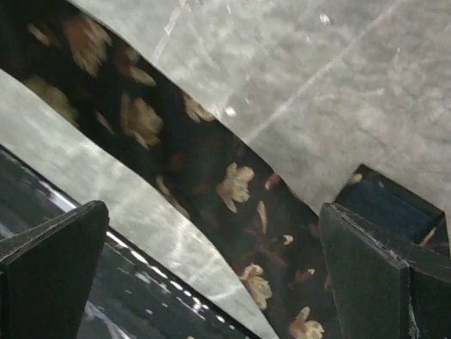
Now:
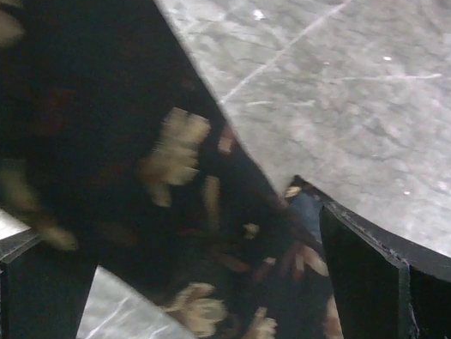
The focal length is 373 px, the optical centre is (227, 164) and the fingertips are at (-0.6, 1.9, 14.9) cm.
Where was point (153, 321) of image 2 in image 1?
[233, 279]
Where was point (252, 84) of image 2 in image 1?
[318, 81]
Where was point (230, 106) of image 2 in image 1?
[298, 103]
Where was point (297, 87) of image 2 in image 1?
[365, 78]
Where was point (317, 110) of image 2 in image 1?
[388, 98]
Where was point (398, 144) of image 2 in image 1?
out of view
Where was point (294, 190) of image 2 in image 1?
[358, 177]
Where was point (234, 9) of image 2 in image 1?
[302, 20]
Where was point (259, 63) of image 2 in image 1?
[325, 61]
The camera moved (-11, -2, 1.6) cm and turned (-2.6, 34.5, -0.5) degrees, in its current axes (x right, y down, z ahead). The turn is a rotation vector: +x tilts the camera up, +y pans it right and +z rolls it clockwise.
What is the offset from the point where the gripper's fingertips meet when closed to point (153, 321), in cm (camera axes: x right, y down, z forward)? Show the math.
Same point in image 1: (233, 279)
Lens distortion: small
Corrected for the turn = (233, 279) rotated by (2.6, -34.5, 0.5) degrees = (-20, 280)
Shift in x = -20 - 153 = -173 px
Pixels from centre = -20 - 227 = -247 px
Depth = (focal length * move right - pixels from centre * move ahead) / shift = (373 * (-11) - (-247) * 1.6) / (-173) = (-4103 - (-395.2)) / (-173) = -3707.8 / (-173) = 21.4 cm
Right of the camera = (x - centre x) * depth / focal length = (153 - 227) * 21.4 / 373 = -4.2 cm
Down from the camera = (y - centre y) * depth / focal length = (321 - 164) * 21.4 / 373 = 9.0 cm
Offset = (right, down, depth) - fingertips = (-4.2, 9.0, 21.4) - (-0.6, 1.9, 14.9) = (-3.6, 7.1, 6.5) cm
Between the fingers? no
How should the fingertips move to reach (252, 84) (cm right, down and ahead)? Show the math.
Same point in image 1: (318, 81)
Lens distortion: small
Corrected for the turn = (318, 81) rotated by (2.6, -34.5, 0.5) degrees = (86, 59)
Shift in x = 86 - 252 = -166 px
Pixels from centre = 86 - 227 = -141 px
Depth = (focal length * move right - pixels from centre * move ahead) / shift = (373 * (-11) - (-141) * 1.6) / (-166) = (-4103 - (-225.6)) / (-166) = -3877.4 / (-166) = 23.4 cm
Right of the camera = (x - centre x) * depth / focal length = (252 - 227) * 23.4 / 373 = 1.6 cm
Down from the camera = (y - centre y) * depth / focal length = (84 - 164) * 23.4 / 373 = -5.0 cm
Offset = (right, down, depth) - fingertips = (1.6, -5.0, 23.4) - (-0.6, 1.9, 14.9) = (2.2, -6.9, 8.5) cm
Between the fingers? no
